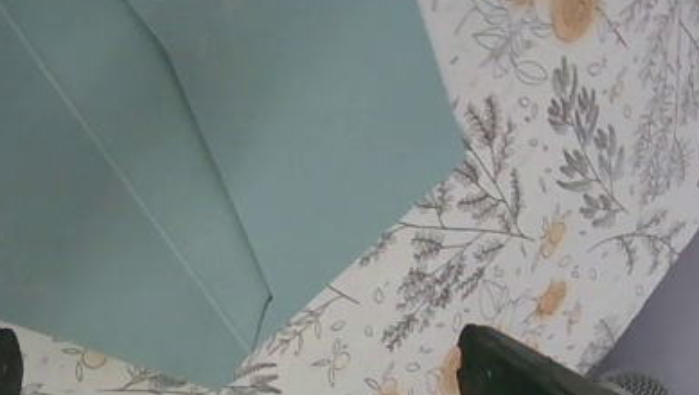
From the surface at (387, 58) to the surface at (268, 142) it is 5.0 cm.
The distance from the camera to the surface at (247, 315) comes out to 25.9 cm.
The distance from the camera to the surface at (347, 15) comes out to 24.2 cm.
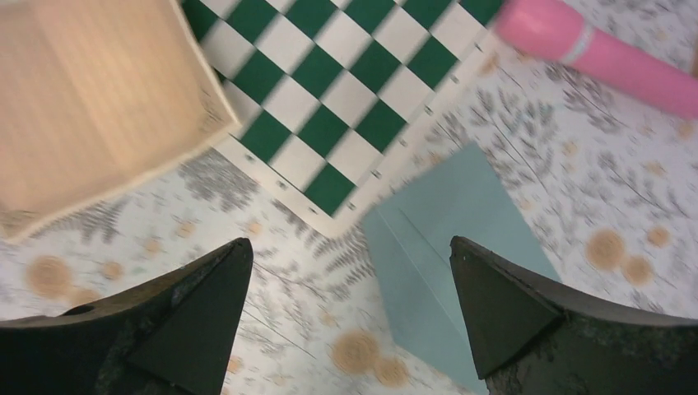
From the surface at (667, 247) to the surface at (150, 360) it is 44.9 cm.
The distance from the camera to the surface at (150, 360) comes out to 7.6 cm.
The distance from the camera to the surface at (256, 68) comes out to 31.3 cm.
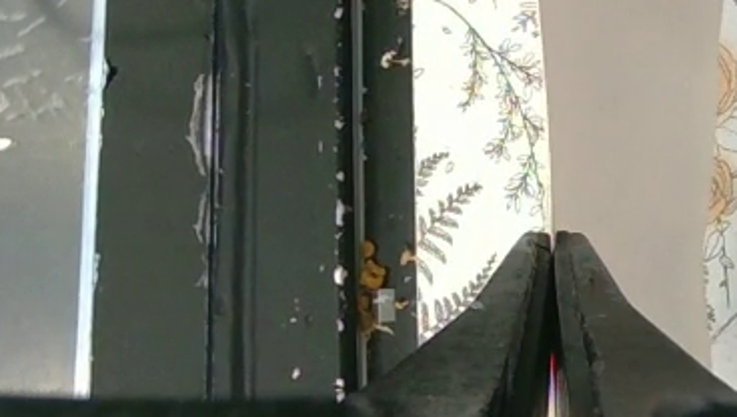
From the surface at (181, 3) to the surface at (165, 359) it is 15.9 cm.
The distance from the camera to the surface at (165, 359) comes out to 39.9 cm.
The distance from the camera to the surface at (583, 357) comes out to 9.0 cm.
